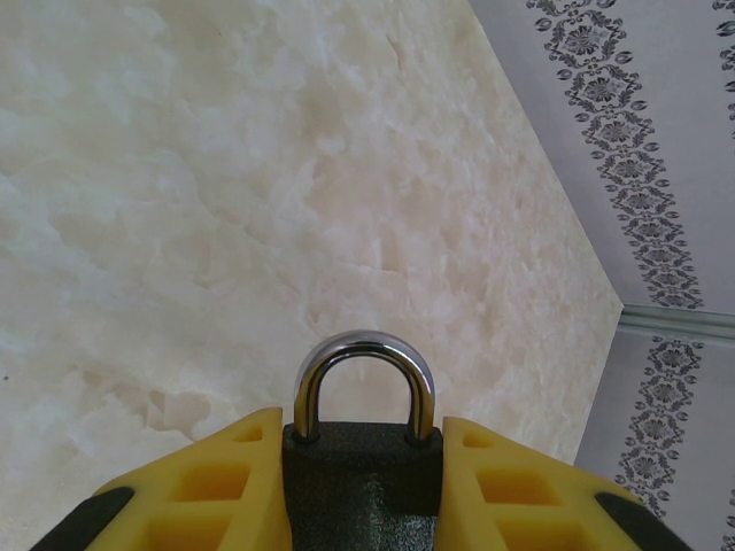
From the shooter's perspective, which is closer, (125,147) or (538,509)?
(538,509)

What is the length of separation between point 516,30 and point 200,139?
0.35 metres

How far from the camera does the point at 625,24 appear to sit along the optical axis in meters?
0.40

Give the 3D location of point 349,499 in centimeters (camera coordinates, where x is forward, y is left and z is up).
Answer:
(8.6, 0.2, -4.2)

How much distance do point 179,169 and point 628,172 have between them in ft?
1.69

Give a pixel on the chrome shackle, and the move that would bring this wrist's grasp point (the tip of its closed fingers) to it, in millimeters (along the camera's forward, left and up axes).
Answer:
[365,351], offset (-9, 0, 21)

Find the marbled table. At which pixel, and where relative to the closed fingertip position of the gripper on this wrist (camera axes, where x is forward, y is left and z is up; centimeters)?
(172, 172), offset (16.0, 10.7, 9.4)

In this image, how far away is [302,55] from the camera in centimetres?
30.4

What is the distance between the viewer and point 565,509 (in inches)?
2.37

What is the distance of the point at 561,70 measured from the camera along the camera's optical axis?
46.3 centimetres

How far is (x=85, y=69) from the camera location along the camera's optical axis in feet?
0.73

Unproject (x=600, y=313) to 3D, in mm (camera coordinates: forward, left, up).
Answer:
(683, -365, -53)

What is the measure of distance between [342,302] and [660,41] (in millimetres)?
368

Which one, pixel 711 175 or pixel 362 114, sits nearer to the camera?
pixel 362 114

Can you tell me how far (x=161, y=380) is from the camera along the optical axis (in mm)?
258

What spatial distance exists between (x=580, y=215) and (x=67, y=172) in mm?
592

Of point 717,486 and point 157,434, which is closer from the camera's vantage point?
point 157,434

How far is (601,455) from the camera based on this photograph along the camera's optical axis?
70.4cm

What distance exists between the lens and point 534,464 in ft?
0.24
